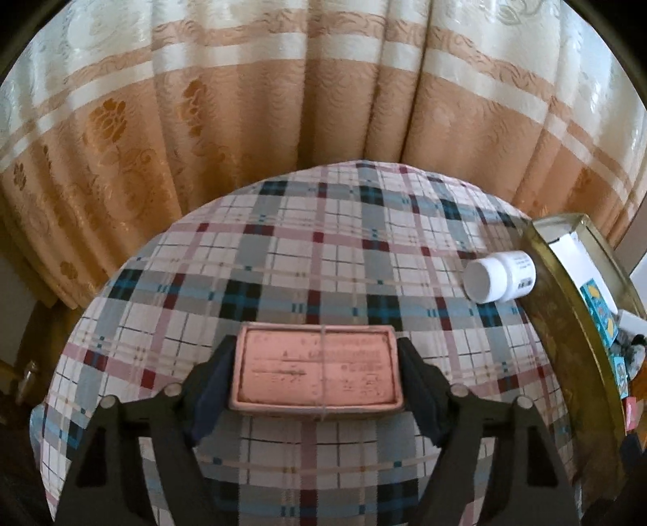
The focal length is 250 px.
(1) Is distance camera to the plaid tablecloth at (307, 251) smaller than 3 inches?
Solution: No
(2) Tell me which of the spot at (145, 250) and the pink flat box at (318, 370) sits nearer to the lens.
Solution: That would be the pink flat box at (318, 370).
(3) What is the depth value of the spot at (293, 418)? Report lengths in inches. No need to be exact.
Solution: 4 inches from the camera.
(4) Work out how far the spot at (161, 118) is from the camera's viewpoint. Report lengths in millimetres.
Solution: Around 211 millimetres.
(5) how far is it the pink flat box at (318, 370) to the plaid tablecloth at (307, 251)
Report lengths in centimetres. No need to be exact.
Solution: About 8 centimetres.
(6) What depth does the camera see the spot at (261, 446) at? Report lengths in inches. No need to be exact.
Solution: The spot at (261, 446) sits about 4 inches away.
